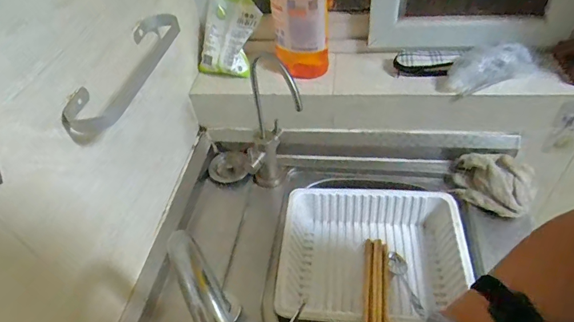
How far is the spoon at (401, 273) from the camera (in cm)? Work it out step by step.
Edge pixels: (392, 251), (420, 317)
True size across the view ≈ 11.7 cm
Size in the image = sqrt((420 - 392)^2 + (317 - 251)^2) = 72 px
Focal length ≈ 390 px
Depth = focal length * true size / size in the image = 390 * 11.7 / 72 = 63.4 cm
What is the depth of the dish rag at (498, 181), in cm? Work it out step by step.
Edge pixels: (450, 190), (536, 190)
True size across the view ≈ 15.1 cm
Size in the image = 536 - 450 = 86 px
Depth = focal length * true size / size in the image = 390 * 15.1 / 86 = 68.5 cm
